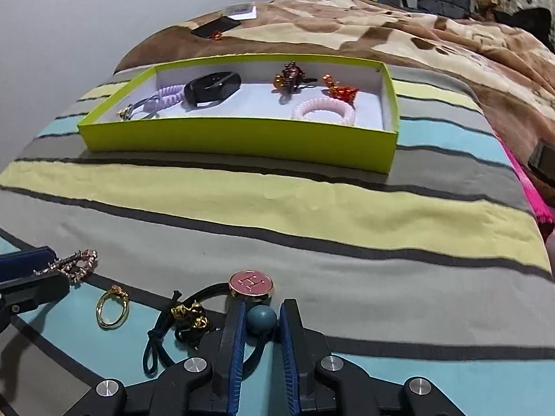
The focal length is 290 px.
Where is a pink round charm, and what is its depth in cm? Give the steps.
Position in the image: (251, 284)
Endpoints: (228, 284), (273, 284)
Size in the image = 273 - 228 = 45 px
True size ≈ 2.0 cm
Distance from the camera = focal length × true size / size in the image = 290 × 2.0 / 45 = 12.9 cm
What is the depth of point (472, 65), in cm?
46.6
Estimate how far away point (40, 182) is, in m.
0.23
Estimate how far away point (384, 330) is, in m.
0.11
